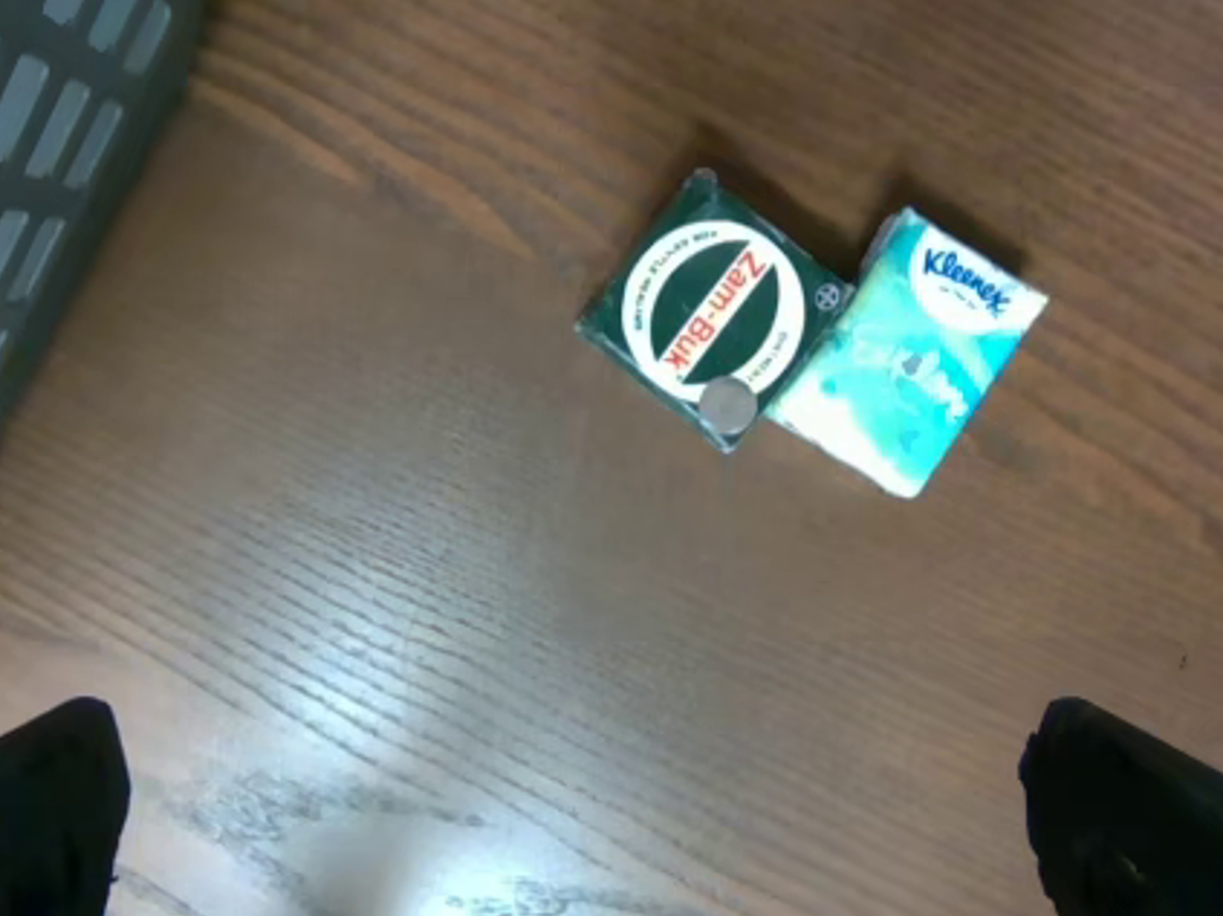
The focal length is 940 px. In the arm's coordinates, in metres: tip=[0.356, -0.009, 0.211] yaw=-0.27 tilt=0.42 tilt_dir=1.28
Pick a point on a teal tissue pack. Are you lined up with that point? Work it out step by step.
Teal tissue pack: at (883, 397)
Spot straight below the gripper: (555, 503)
Error right in the picture ≈ 0.098 m
Error up in the picture ≈ 0.037 m
Picture right, in the arm's axes = (cos(yaw), sin(yaw)) = (cos(-0.27), sin(-0.27)) = (0.964, -0.267)
Picture up, in the arm's axes = (-sin(yaw), cos(yaw)) = (0.267, 0.964)
Move = error right · picture right + error up · picture up = 0.098 · (0.964, -0.267) + 0.037 · (0.267, 0.964) = (0.104, 0.010) m
Goal = tip + move = (0.356, -0.009) + (0.104, 0.010) = (0.460, 0.001) m
Length of the move = √(0.104² + 0.010²) = 0.104 m
Lined up (within 0.02 m)? 0.104 ≥ 0.02, so no
